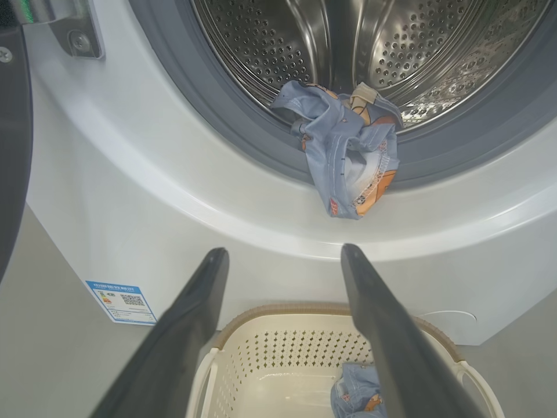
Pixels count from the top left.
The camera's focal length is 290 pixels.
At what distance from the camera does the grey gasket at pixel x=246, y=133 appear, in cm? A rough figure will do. ~22 cm
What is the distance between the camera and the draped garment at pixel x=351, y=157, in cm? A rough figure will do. ~25 cm
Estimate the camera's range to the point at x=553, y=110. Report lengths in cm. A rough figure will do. ~19 cm
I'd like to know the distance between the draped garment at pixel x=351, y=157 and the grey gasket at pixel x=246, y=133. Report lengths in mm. ~94 mm
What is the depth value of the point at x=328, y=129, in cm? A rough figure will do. ~25 cm
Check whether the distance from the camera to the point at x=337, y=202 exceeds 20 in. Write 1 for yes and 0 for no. 0
